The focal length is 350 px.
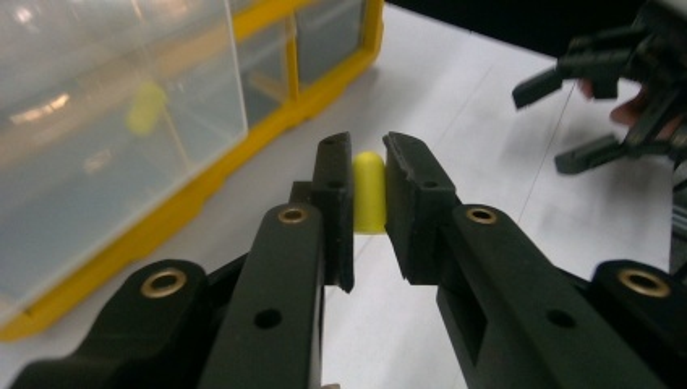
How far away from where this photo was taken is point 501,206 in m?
0.30

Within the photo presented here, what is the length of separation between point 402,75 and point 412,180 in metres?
0.36

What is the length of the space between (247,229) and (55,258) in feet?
0.38

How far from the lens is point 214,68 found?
0.702 ft

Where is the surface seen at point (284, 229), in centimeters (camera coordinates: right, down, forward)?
(-1.2, 0.7, 7.3)

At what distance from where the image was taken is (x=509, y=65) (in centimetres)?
43.2

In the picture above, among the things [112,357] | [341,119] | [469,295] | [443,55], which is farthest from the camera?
[443,55]

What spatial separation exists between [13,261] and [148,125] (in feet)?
0.30

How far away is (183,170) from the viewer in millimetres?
236

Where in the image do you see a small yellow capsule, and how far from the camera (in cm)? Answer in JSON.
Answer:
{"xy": [370, 190], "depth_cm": 9.7}

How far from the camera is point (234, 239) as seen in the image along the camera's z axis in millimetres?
263

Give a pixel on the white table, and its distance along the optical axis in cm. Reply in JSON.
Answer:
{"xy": [488, 98], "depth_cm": 39.1}

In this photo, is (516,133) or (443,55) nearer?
(516,133)

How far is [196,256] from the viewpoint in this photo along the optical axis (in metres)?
0.25

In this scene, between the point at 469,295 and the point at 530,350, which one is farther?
the point at 469,295

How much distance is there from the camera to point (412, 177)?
8.5 centimetres

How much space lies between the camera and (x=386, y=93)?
0.39 m

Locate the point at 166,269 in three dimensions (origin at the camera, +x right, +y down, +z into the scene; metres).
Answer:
(-0.032, 0.014, 0.064)

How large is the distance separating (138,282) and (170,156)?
18.0 centimetres
